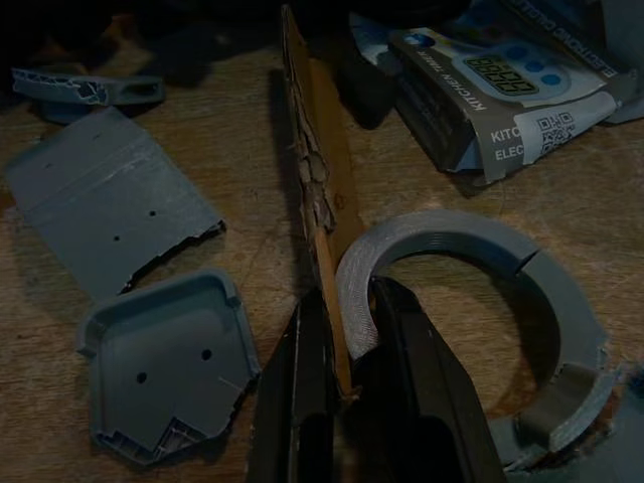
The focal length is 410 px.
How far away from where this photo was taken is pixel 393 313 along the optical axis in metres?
0.087

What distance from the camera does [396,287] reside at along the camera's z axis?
0.322 ft

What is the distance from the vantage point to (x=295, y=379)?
7.2 centimetres

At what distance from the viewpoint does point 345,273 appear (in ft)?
0.343

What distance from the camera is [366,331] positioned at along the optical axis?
94mm

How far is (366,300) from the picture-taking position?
3.92 inches

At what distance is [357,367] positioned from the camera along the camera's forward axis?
92 millimetres

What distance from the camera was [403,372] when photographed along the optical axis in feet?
0.241

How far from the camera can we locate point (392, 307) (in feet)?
0.291
